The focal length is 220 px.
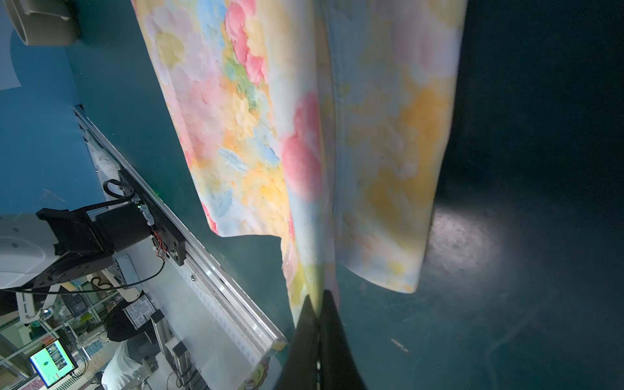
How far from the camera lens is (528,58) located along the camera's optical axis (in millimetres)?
73

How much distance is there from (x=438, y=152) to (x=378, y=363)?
0.529ft

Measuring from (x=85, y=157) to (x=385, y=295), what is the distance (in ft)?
2.46

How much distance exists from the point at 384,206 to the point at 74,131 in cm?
72.5

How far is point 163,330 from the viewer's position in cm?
70.3

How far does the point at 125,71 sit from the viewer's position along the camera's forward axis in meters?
0.27

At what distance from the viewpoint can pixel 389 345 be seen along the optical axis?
0.15 metres

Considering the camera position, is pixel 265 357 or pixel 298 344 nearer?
pixel 298 344

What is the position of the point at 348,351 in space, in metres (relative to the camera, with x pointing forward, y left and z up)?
(0.064, -0.010, -0.047)

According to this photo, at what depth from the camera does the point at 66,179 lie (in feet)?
1.75

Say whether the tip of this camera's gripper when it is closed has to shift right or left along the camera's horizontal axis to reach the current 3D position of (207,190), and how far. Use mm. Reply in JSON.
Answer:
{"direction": "left", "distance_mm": 87}

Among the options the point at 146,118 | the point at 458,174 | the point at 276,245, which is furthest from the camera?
the point at 146,118

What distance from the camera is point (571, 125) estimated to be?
0.07 meters

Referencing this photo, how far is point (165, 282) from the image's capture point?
0.51m

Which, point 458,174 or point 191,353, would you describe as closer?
point 458,174

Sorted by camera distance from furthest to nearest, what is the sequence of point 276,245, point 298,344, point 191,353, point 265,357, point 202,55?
point 191,353
point 265,357
point 276,245
point 202,55
point 298,344

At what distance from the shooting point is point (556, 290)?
0.09m

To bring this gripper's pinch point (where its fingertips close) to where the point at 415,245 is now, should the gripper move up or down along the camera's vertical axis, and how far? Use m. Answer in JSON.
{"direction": "up", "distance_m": 0.020}

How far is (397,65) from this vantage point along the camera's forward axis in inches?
3.63

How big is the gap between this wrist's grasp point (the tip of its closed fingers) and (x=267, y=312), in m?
0.19

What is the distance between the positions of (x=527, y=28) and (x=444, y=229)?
7.8 cm

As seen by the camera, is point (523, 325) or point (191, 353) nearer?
point (523, 325)

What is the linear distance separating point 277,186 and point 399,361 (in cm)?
14.5

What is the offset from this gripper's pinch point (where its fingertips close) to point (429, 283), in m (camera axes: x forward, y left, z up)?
(0.027, -0.066, -0.003)

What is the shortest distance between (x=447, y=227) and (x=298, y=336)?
0.271 feet

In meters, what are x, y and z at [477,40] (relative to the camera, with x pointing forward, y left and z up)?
(0.079, -0.059, 0.048)

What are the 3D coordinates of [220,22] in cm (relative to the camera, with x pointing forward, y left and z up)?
(13.1, 5.6, 8.9)
